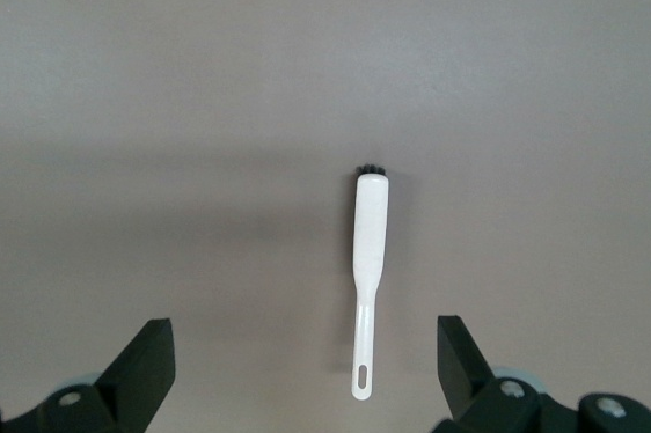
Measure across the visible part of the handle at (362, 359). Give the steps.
Real size: about 11.3 cm
Endpoints: (360, 400), (366, 304)
Apparent size = sqrt((366 - 360)^2 + (400 - 304)^2) = 96 px
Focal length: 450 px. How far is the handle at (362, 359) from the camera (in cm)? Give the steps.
Depth = focal length * real size / apparent size = 450 * 11.3 / 96 = 53.0 cm
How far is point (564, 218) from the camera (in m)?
0.59
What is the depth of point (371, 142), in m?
0.58
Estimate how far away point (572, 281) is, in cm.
60.3
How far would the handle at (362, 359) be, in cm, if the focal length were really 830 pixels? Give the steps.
Depth = focal length * real size / apparent size = 830 * 11.3 / 96 = 97.7 cm
